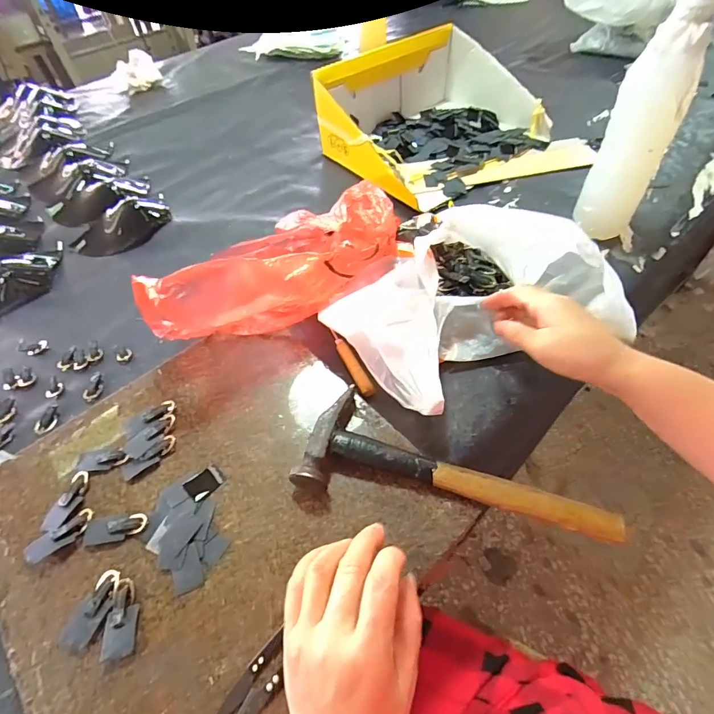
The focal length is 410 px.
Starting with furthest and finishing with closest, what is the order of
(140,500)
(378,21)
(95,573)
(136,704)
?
(378,21) > (140,500) > (95,573) > (136,704)

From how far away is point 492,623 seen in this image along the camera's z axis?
3.021 feet

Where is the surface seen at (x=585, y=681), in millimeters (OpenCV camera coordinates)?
(206, 292, 366)

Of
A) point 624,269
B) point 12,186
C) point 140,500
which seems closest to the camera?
point 140,500

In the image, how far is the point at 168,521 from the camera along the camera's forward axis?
11.93 inches

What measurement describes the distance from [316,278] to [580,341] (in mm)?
223

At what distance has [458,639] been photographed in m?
0.358

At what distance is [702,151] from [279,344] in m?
0.716

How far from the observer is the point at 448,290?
0.418m

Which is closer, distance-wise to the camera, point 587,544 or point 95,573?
point 95,573

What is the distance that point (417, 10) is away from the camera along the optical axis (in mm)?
1221

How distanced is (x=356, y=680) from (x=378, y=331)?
0.227m

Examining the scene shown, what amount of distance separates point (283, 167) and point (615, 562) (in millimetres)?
1132

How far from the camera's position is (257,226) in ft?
1.860

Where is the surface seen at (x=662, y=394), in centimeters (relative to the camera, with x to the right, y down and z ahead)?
(21.8, 2.7, 29.1)

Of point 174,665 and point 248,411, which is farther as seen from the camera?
point 248,411

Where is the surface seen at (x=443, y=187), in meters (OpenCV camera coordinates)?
(0.126, -0.246, 0.590)

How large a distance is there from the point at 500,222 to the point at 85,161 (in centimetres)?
65.8

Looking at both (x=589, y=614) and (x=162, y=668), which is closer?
(x=162, y=668)

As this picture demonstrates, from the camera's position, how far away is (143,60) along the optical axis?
919mm

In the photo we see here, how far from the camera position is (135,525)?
0.988 feet

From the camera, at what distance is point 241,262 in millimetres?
334

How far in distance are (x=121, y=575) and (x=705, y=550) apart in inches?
49.53
